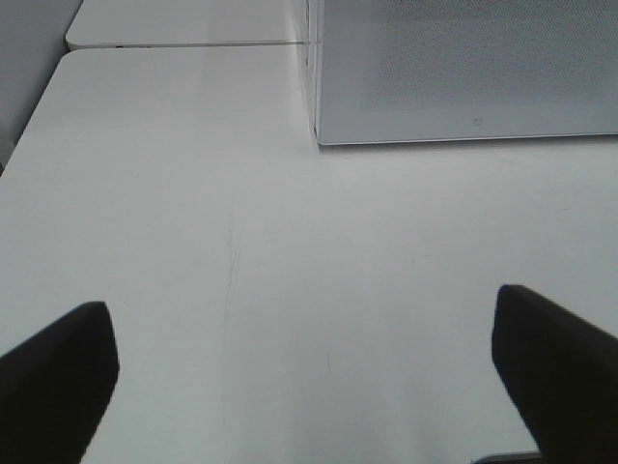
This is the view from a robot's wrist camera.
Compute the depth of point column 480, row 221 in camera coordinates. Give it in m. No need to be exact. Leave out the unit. 0.47
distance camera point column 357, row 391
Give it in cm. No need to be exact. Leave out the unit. 36
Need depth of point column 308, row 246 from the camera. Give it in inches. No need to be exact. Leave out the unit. 18
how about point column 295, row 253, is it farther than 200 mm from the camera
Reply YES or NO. YES
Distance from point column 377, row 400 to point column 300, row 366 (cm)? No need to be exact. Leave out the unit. 6
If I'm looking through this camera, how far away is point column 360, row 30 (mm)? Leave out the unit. 435
